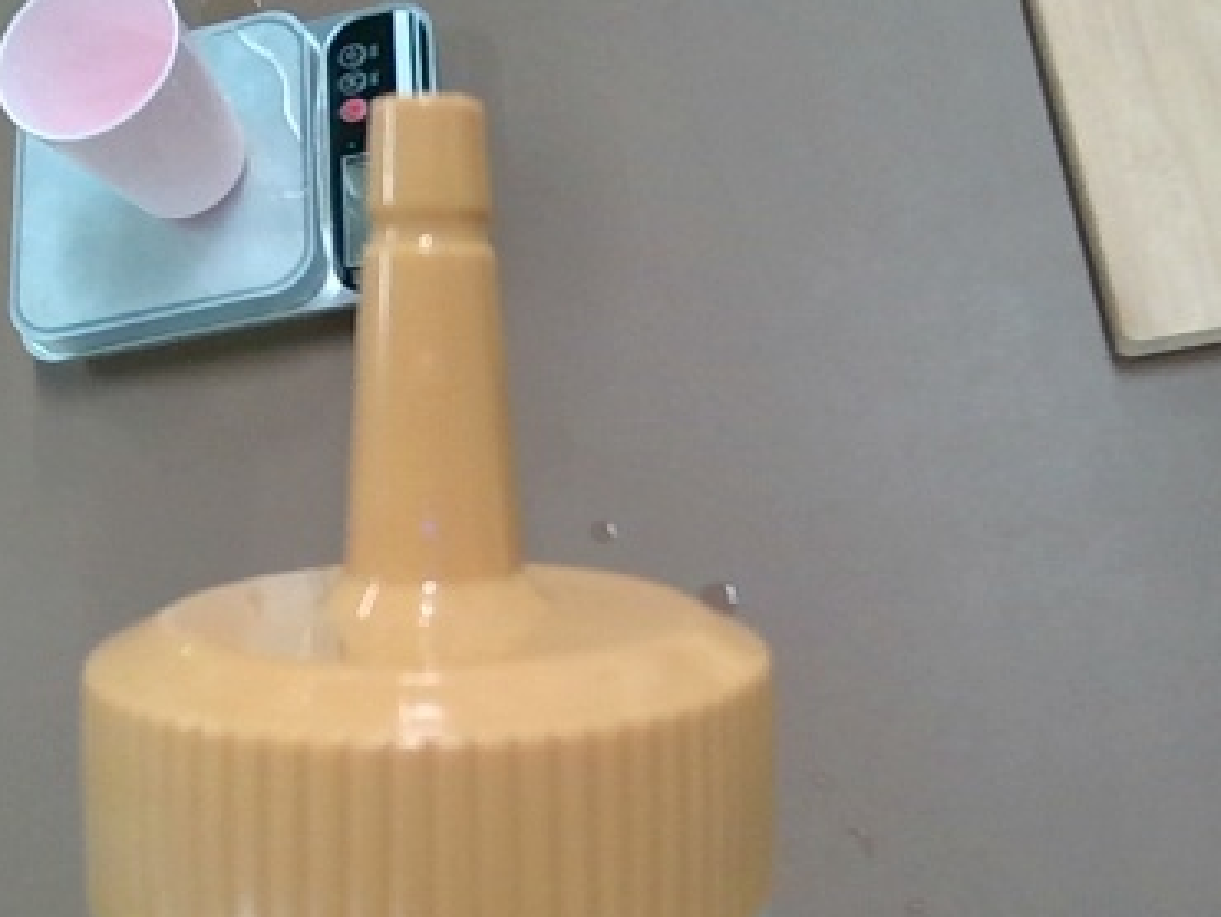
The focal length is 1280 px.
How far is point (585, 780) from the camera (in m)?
0.082
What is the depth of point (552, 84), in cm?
57.6
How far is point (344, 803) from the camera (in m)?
0.076
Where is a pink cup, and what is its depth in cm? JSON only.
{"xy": [103, 77], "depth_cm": 50.0}
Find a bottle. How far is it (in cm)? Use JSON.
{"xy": [433, 793], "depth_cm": 7.7}
